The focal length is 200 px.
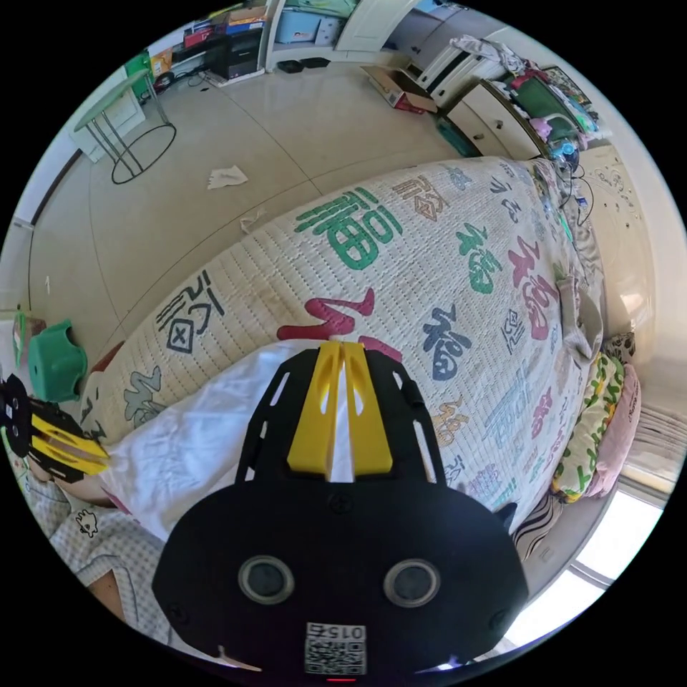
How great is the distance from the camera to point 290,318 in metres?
0.174

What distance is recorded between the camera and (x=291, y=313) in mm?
173

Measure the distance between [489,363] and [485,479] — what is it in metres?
0.249

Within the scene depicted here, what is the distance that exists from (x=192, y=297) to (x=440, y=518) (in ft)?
0.720

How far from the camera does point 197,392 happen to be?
152 millimetres

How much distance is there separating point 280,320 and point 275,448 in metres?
0.128

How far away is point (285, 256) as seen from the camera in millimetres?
168

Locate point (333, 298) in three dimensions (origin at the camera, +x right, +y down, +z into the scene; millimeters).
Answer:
(-10, -45, 182)

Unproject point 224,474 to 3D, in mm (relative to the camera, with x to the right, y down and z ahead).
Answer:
(-126, 133, 165)

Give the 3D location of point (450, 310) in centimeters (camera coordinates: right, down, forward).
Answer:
(13.0, -4.6, 22.2)

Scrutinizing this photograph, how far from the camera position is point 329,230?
6.99 inches

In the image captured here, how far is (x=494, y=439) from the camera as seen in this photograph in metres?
0.274

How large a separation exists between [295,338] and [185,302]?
0.112 m

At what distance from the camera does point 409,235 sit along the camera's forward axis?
0.661 ft

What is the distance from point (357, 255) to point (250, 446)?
18.1 centimetres

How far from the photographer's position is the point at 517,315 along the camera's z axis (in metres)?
0.261

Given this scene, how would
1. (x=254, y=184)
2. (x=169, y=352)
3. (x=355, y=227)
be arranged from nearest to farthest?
(x=169, y=352) → (x=355, y=227) → (x=254, y=184)

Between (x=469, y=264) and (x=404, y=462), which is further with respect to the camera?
(x=469, y=264)

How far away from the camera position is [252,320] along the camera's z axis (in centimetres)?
16.5

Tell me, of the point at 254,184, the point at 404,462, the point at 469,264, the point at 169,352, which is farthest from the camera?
the point at 254,184

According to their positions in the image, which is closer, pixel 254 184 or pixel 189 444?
pixel 189 444

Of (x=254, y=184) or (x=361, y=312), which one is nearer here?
(x=361, y=312)

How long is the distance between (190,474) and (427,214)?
0.411 metres
